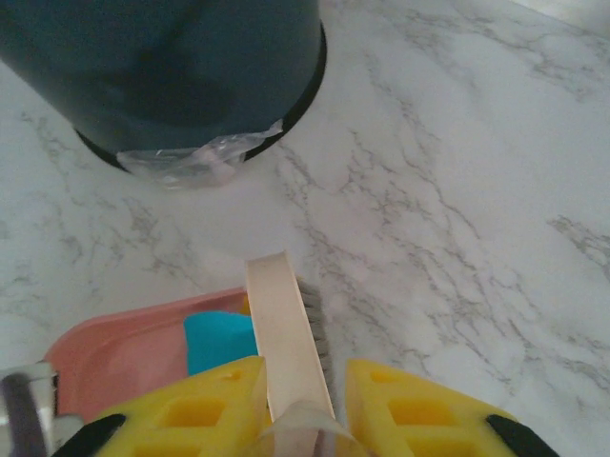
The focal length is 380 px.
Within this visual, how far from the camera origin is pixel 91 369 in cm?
25.8

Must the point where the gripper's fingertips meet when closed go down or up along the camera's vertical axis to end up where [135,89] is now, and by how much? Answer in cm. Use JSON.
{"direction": "up", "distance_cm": 11.4}

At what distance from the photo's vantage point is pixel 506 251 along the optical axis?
0.250 meters

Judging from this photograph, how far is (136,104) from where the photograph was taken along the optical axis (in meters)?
0.214

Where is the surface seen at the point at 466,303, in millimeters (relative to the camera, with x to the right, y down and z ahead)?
(105, 46, 241)

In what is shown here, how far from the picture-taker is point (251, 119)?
0.260 metres

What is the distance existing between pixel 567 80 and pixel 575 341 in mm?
199

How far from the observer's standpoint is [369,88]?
30.5 cm

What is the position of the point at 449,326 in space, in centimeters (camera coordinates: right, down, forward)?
(9.2, 6.0, 23.8)

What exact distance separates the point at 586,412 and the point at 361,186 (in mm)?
193

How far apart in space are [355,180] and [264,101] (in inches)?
3.38

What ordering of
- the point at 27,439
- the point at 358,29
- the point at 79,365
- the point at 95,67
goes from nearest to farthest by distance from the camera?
the point at 27,439 → the point at 95,67 → the point at 79,365 → the point at 358,29

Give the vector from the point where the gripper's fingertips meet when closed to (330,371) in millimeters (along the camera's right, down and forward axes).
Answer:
(15, 51, 139)

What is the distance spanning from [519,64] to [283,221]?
22.9cm

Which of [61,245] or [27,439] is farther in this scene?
[61,245]

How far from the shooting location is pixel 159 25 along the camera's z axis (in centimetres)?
17.4

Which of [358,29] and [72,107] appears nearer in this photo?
[72,107]

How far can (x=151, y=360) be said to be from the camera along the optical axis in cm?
25.4

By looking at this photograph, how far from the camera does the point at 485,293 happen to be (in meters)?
0.242

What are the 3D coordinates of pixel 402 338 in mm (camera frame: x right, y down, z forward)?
(62, 68, 238)

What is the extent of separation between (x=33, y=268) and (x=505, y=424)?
1.051 feet

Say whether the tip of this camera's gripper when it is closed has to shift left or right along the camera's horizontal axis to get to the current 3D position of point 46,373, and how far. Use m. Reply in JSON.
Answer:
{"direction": "left", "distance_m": 0.094}

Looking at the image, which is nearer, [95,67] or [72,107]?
[95,67]

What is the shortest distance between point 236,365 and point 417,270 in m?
0.190

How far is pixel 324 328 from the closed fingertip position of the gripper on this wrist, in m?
0.155

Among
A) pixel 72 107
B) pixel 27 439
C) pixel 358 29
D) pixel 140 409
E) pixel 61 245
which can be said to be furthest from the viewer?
pixel 358 29

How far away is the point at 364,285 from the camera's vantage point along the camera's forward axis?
9.90 inches
